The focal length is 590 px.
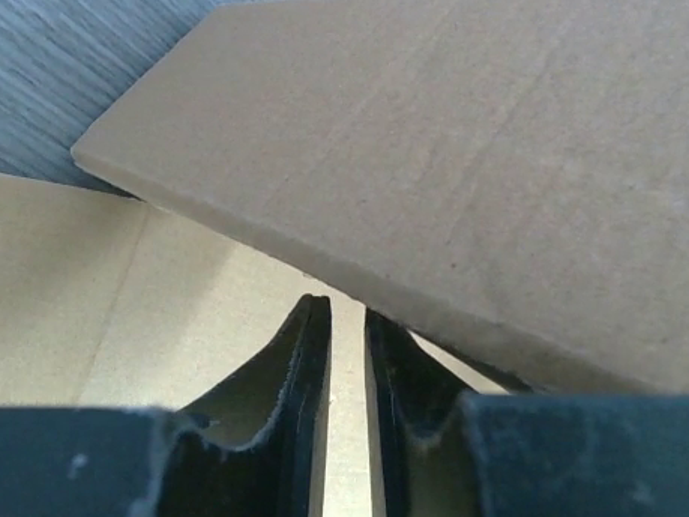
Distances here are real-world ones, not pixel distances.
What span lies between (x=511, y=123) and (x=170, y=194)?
0.073 m

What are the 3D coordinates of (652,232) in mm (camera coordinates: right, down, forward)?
(39, -3, 74)

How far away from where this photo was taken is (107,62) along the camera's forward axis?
0.160m

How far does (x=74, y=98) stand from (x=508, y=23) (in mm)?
113

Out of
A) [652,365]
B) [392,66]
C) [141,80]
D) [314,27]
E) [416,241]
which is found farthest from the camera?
[141,80]

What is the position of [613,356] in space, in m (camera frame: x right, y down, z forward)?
(0.031, 0.011, 0.067)

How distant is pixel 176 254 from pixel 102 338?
32 millimetres

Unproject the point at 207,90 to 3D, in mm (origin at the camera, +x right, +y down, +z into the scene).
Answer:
(-33, -41, 144)

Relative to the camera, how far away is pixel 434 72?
10.8cm

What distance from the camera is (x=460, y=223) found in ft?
0.291

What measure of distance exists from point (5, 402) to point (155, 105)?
3.40 inches

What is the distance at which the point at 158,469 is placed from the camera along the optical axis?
0.032 meters

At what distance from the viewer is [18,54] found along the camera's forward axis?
145 mm

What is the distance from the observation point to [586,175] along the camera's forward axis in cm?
8.2

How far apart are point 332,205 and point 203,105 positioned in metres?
0.056

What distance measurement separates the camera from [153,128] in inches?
5.67

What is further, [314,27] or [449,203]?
[314,27]

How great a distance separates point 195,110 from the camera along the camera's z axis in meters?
0.140

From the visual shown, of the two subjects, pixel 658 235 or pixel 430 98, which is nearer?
pixel 658 235

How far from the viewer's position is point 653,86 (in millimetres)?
83

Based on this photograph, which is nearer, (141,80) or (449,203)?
(449,203)

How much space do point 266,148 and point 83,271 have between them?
0.076 m

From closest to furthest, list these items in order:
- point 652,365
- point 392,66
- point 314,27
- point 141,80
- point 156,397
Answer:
1. point 652,365
2. point 392,66
3. point 314,27
4. point 141,80
5. point 156,397
